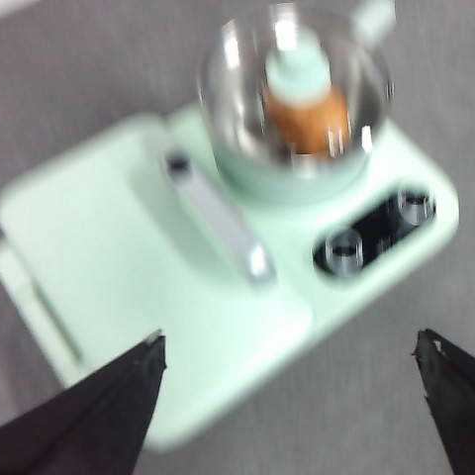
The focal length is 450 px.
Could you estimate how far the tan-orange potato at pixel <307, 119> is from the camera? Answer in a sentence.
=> It's about 0.354 m away.
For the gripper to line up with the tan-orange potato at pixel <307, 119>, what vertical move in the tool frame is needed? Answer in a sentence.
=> Shift 0.035 m up to line up.
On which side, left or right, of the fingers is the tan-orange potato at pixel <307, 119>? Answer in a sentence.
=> I'm going with right.
